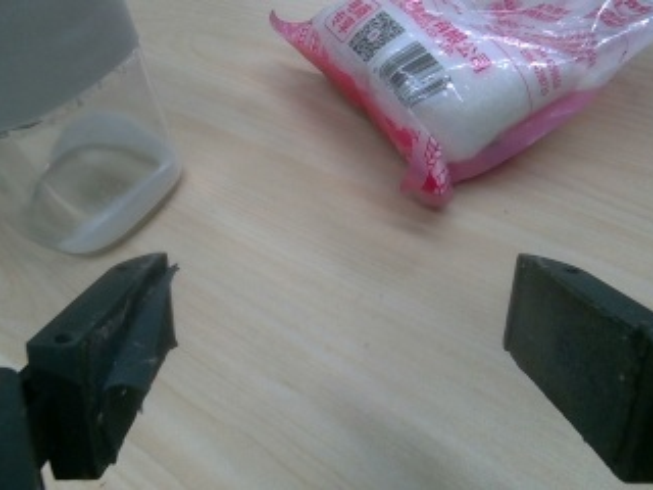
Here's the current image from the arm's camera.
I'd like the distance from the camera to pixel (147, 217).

Around 198 millimeters.

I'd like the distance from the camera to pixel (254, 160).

Around 218 millimeters.

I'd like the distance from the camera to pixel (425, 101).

Around 174 millimeters.

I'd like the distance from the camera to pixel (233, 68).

Around 269 millimeters.

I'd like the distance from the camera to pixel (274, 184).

Around 208 millimeters.

